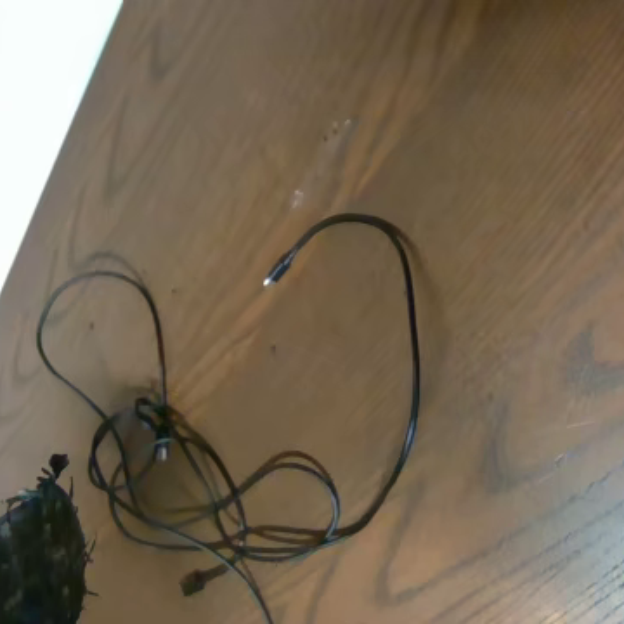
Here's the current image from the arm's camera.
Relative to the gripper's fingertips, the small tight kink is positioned 5.0 centimetres to the left, 31.7 centimetres down and 28.8 centimetres forward.
